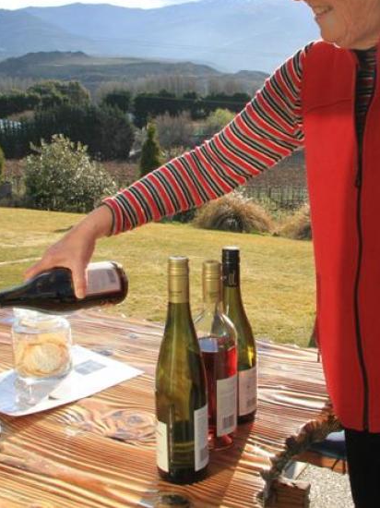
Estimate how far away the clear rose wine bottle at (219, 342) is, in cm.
128.2
